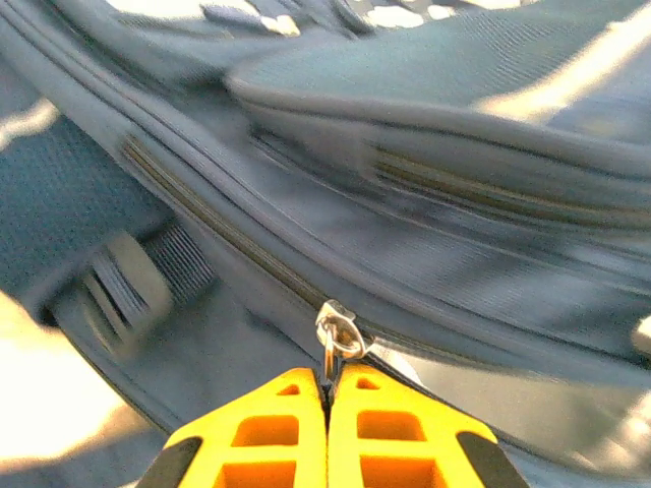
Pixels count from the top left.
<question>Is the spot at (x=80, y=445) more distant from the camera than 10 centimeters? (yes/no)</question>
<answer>yes</answer>
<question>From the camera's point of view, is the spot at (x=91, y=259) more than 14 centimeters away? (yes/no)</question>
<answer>yes</answer>
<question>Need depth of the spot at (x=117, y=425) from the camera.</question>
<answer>20.3 centimeters</answer>
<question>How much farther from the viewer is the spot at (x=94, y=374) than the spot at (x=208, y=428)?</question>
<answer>14.0 centimeters</answer>
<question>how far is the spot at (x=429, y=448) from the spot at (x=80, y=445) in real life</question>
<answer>20.4 centimeters</answer>
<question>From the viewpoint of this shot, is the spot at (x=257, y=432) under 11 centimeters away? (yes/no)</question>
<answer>yes</answer>
